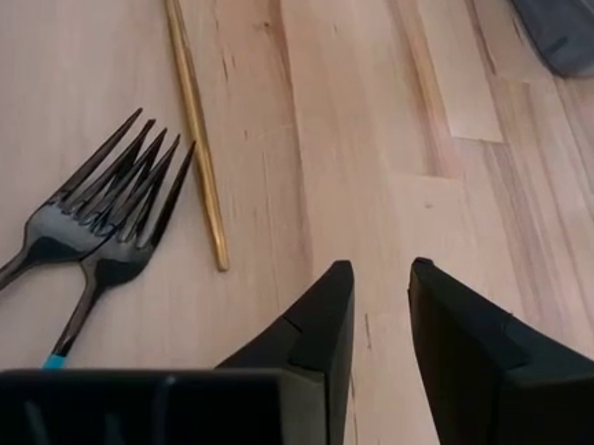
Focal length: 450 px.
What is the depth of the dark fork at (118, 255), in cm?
14.7
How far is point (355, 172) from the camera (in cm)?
20.8
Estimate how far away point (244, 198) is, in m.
0.178
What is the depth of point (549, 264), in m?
0.246
